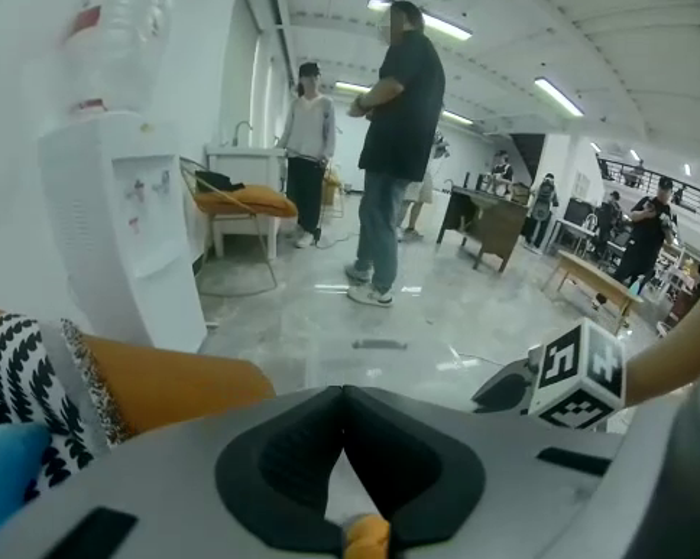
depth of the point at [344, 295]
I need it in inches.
The camera is 56.3in from the point at [344, 295].
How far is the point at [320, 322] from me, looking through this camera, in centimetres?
I'd say 114.7cm.
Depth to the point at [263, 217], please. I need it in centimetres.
154.6cm, roughly.
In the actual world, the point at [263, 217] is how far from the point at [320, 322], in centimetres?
Roughly 94.2cm in a straight line.
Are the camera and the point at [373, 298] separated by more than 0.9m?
yes
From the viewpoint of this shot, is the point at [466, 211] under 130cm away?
no
